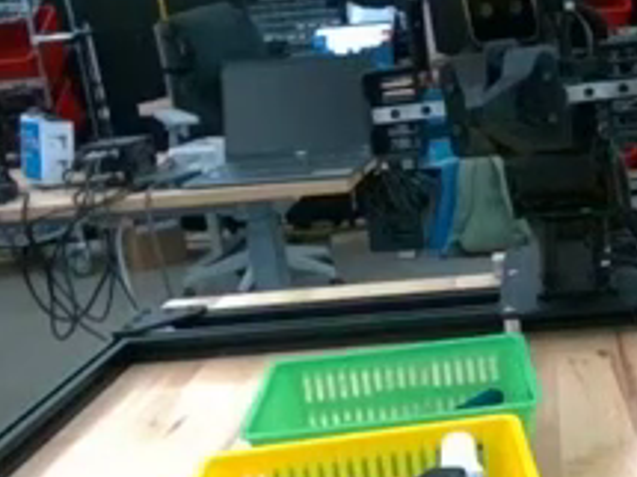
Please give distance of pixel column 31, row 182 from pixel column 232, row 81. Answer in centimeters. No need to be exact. 51 centimeters
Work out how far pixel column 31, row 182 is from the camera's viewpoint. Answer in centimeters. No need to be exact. 240 centimeters
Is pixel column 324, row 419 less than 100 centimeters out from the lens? yes
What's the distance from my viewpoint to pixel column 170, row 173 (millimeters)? 2291 millimeters
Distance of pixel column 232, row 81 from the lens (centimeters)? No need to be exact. 237 centimeters
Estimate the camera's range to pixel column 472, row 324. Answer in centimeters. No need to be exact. 75 centimeters
